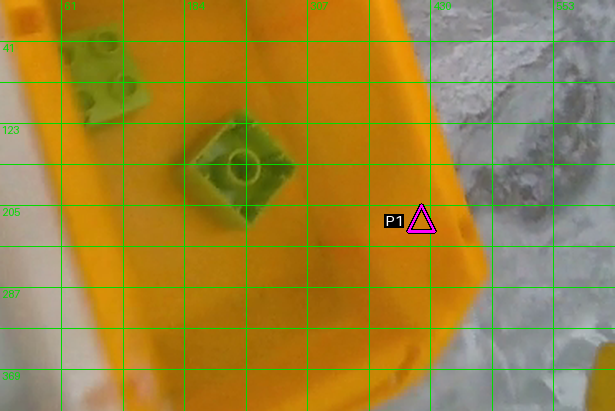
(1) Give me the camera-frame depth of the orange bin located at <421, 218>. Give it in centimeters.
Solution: 21.5 cm, roughly.
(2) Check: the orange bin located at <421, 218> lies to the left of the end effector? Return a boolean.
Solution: False
